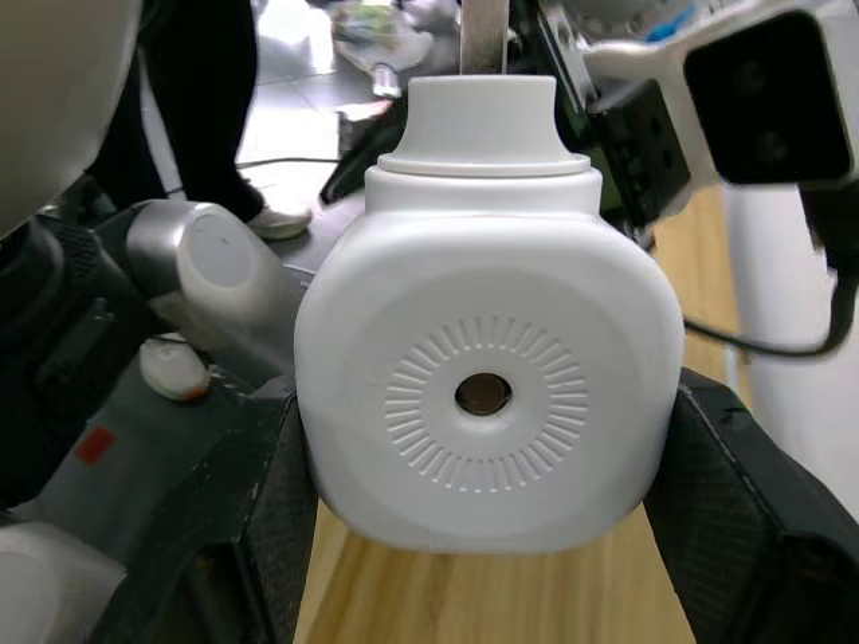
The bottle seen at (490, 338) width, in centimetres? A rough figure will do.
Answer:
~5 cm
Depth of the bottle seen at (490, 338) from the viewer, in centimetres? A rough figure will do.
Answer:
~8 cm
